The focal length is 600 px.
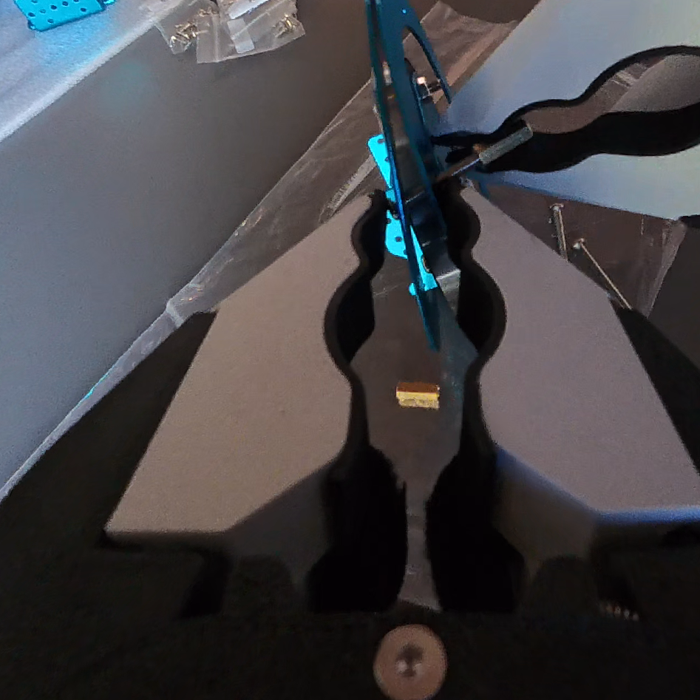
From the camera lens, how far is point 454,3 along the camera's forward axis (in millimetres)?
298

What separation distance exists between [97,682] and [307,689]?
17 millimetres

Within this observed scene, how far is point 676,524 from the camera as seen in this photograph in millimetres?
65

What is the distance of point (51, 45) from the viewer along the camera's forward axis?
1.201 ft

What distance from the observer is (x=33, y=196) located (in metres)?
0.321

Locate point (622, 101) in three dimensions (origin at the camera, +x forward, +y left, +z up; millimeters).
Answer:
(182, -94, 85)

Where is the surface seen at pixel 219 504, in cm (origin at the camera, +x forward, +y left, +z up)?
(7.2, 1.3, -1.6)

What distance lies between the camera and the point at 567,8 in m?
0.104

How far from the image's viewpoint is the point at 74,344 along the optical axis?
276 millimetres

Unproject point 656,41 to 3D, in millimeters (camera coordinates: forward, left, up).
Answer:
(100, -60, 60)

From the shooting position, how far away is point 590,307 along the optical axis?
3.60 inches

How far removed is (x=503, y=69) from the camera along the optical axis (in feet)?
0.409

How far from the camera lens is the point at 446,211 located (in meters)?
0.138
